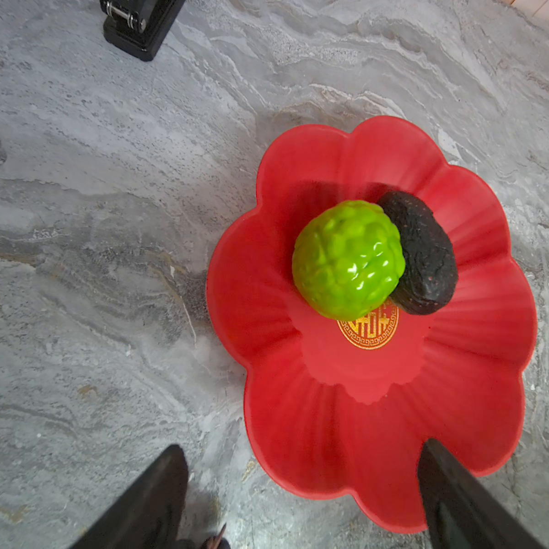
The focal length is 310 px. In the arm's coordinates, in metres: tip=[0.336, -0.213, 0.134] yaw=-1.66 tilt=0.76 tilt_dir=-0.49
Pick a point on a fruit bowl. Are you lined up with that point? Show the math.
Fruit bowl: at (382, 382)
Going straight down, the gripper lands at: (250, 418)
Offset right in the picture ≈ 0.116 m
Offset up in the picture ≈ 0.010 m
Picture right, in the arm's axes = (cos(yaw), sin(yaw)) = (cos(-1.66), sin(-1.66)) = (-0.089, -0.996)
Picture up, in the arm's axes = (-sin(yaw), cos(yaw)) = (0.996, -0.089)
Move = offset right * picture right + offset up * picture up = 0.116 * (-0.089, -0.996) + 0.010 * (0.996, -0.089) = (0.000, -0.116) m
Target = tip + move = (0.336, -0.213) + (0.000, -0.116) = (0.336, -0.329) m
Length of the move = sqrt(0.000^2 + (-0.116)^2) = 0.116 m
Lined up (within 0.02 m)? 0.116 >= 0.02, so no
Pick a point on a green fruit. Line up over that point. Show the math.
Green fruit: at (349, 264)
Going straight down, the gripper lands at: (250, 418)
Offset right in the picture ≈ 0.049 m
Offset up in the picture ≈ 0.077 m
Picture right, in the arm's axes = (cos(yaw), sin(yaw)) = (cos(-1.66), sin(-1.66)) = (-0.089, -0.996)
Picture up, in the arm's axes = (-sin(yaw), cos(yaw)) = (0.996, -0.089)
Move = offset right * picture right + offset up * picture up = 0.049 * (-0.089, -0.996) + 0.077 * (0.996, -0.089) = (0.072, -0.056) m
Target = tip + move = (0.336, -0.213) + (0.072, -0.056) = (0.408, -0.269) m
Length of the move = sqrt(0.072^2 + (-0.056)^2) = 0.091 m
Lined up before the move (within 0.02 m)? 0.091 >= 0.02, so no
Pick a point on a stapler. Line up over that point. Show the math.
Stapler: at (138, 21)
Going straight down, the gripper lands at: (250, 418)
Offset right in the picture ≈ -0.076 m
Offset up in the picture ≈ 0.225 m
Picture right, in the arm's axes = (cos(yaw), sin(yaw)) = (cos(-1.66), sin(-1.66)) = (-0.089, -0.996)
Picture up, in the arm's axes = (-sin(yaw), cos(yaw)) = (0.996, -0.089)
Move = offset right * picture right + offset up * picture up = -0.076 * (-0.089, -0.996) + 0.225 * (0.996, -0.089) = (0.231, 0.056) m
Target = tip + move = (0.336, -0.213) + (0.231, 0.056) = (0.567, -0.157) m
Length of the move = sqrt(0.231^2 + 0.056^2) = 0.238 m
Lined up before the move (within 0.02 m)? 0.238 >= 0.02, so no
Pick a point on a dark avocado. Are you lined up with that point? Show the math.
Dark avocado: at (422, 294)
Going straight down, the gripper lands at: (250, 418)
Offset right in the picture ≈ 0.117 m
Offset up in the picture ≈ 0.068 m
Picture right, in the arm's axes = (cos(yaw), sin(yaw)) = (cos(-1.66), sin(-1.66)) = (-0.089, -0.996)
Picture up, in the arm's axes = (-sin(yaw), cos(yaw)) = (0.996, -0.089)
Move = offset right * picture right + offset up * picture up = 0.117 * (-0.089, -0.996) + 0.068 * (0.996, -0.089) = (0.057, -0.123) m
Target = tip + move = (0.336, -0.213) + (0.057, -0.123) = (0.393, -0.336) m
Length of the move = sqrt(0.057^2 + (-0.123)^2) = 0.136 m
Lined up (within 0.02 m)? 0.136 >= 0.02, so no
